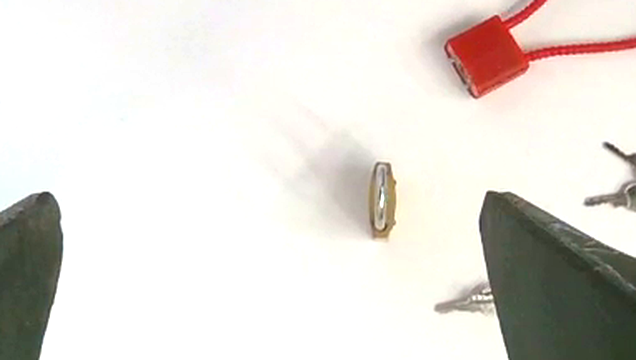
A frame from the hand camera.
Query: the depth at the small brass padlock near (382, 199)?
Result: 343 mm.
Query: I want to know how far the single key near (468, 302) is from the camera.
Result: 370 mm.
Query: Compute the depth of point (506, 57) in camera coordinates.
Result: 370 mm.
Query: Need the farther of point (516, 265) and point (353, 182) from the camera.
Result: Point (353, 182).
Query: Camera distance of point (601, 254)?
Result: 110 mm.
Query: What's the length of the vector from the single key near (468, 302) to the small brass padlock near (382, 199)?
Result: 74 mm.
